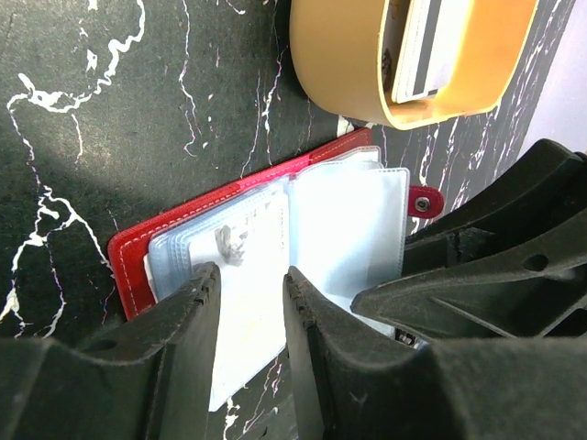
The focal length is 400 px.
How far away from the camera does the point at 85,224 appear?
114mm

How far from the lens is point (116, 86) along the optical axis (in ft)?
0.352

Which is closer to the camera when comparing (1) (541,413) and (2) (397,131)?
(1) (541,413)

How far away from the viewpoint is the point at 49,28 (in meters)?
0.090

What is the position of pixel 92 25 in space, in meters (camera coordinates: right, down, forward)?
(-0.052, -0.050, 0.097)

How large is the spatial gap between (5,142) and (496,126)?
0.489 m

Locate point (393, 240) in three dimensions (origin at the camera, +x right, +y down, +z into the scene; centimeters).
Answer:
(4.8, 1.0, 19.7)

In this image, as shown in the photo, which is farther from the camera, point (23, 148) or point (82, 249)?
point (82, 249)

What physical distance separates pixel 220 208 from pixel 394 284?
0.303ft

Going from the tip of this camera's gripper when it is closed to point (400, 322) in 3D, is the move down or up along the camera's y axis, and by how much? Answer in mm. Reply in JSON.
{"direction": "down", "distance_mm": 32}

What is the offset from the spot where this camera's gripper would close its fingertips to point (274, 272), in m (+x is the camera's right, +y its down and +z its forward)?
(0.008, 0.005, 0.035)

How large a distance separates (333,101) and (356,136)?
0.210ft

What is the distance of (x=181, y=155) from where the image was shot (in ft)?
0.439

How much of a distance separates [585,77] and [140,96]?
0.686 m

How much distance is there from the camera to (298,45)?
0.481 feet

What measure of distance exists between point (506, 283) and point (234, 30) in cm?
16.1

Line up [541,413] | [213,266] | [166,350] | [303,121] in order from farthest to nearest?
[303,121]
[213,266]
[166,350]
[541,413]

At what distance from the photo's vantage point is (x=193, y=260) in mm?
140

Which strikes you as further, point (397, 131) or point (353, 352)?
point (397, 131)

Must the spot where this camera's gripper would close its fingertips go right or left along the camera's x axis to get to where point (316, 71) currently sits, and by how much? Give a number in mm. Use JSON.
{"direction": "right", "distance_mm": 25}

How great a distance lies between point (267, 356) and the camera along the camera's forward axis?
0.649 feet

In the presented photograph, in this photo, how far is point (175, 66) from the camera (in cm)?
12.0

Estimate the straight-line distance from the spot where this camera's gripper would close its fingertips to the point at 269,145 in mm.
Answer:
55

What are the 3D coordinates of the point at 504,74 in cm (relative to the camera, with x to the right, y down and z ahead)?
(13.2, -9.2, 26.2)

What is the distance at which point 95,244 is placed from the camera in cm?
11.9

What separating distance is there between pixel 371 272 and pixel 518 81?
1.292 feet

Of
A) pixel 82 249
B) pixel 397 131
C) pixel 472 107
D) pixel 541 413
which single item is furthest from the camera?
pixel 397 131
